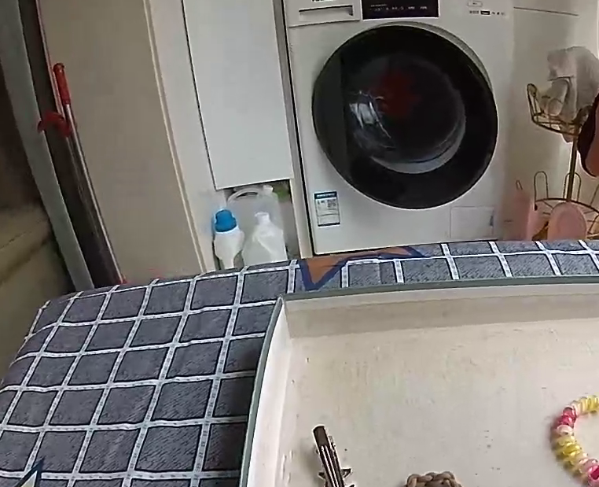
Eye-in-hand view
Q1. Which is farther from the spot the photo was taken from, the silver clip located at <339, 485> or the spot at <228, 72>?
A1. the spot at <228, 72>

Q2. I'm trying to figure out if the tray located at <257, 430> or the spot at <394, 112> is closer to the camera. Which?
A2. the tray located at <257, 430>

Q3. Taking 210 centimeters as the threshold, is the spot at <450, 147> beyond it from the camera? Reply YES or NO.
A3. NO

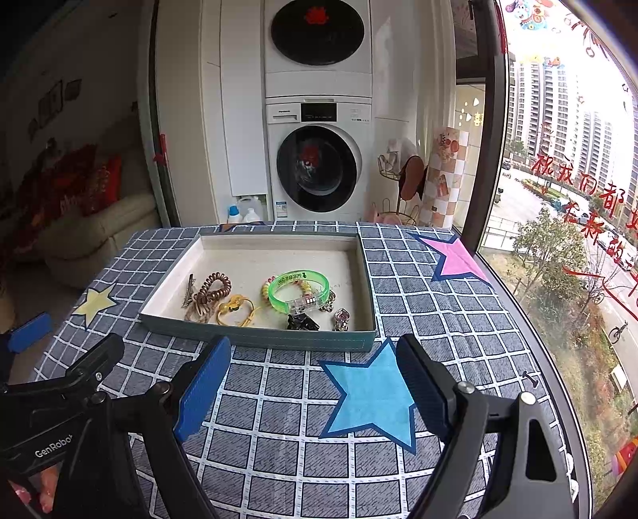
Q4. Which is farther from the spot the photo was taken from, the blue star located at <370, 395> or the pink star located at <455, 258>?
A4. the pink star

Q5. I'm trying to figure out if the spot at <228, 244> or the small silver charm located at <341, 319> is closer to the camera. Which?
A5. the small silver charm located at <341, 319>

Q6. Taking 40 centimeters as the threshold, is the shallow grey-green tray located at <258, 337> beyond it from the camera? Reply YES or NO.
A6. NO

